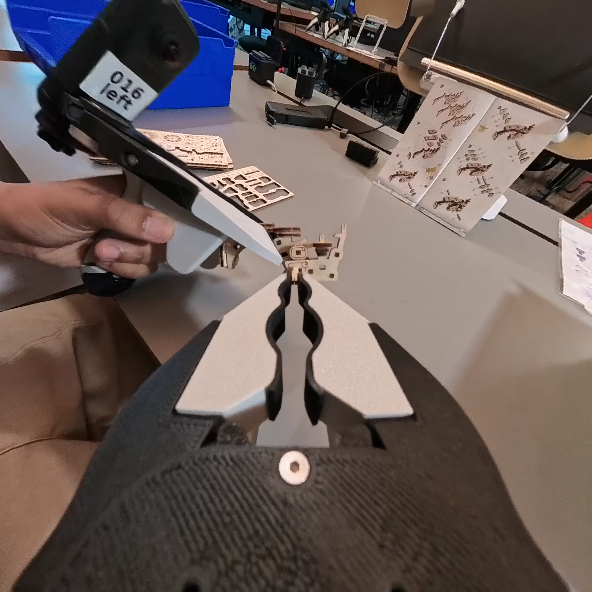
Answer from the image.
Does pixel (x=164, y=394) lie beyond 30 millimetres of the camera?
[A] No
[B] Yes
B
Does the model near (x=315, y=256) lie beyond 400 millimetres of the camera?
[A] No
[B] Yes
A
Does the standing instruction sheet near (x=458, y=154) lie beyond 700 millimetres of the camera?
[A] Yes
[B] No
B
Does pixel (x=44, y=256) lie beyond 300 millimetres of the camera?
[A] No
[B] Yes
A
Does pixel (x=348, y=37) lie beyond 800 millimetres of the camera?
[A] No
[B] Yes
B
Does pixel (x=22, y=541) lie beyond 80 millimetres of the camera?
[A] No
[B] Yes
B
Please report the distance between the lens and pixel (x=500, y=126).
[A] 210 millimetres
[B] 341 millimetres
B
